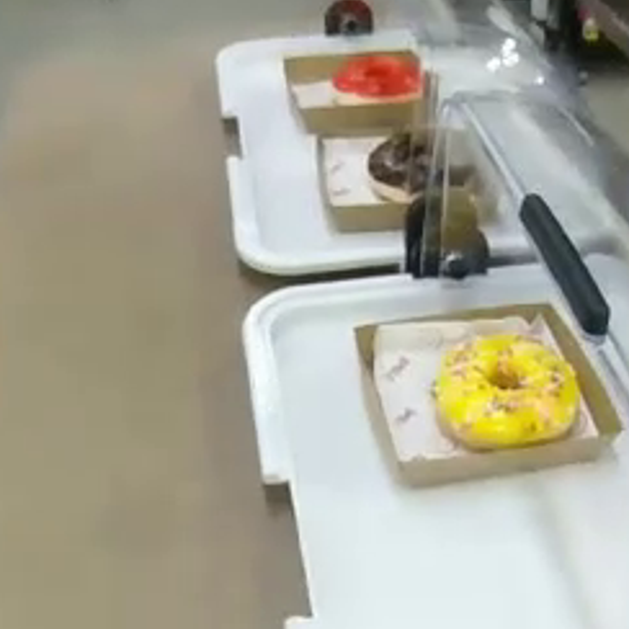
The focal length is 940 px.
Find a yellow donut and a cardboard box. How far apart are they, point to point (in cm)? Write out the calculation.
Yellow donut: at (506, 395), depth ≈ 57.0 cm
Cardboard box: at (421, 473), depth ≈ 55.8 cm
Gap across the image ≈ 7.2 cm
Depth gap = 57.0 − 55.8 = 1.2 cm
Straight-line distance = √(gap across the image² + depth gap²) = √(7.2² + 1.2²) = 7.3 cm
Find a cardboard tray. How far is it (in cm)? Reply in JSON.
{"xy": [308, 68], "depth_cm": 95.0}
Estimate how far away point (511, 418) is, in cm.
56.2
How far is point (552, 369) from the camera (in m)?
0.588
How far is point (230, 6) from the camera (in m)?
3.389
